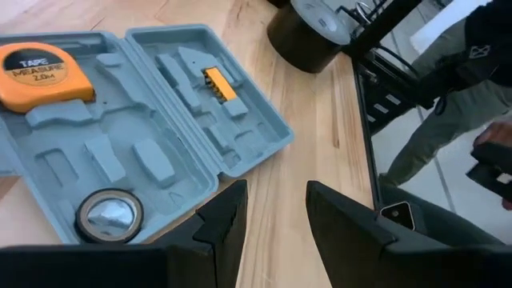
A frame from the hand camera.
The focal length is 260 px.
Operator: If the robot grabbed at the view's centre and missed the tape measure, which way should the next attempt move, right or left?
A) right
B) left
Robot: B
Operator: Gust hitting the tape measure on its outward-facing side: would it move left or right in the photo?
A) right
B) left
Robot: A
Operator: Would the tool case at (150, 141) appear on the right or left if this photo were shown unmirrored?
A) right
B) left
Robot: B
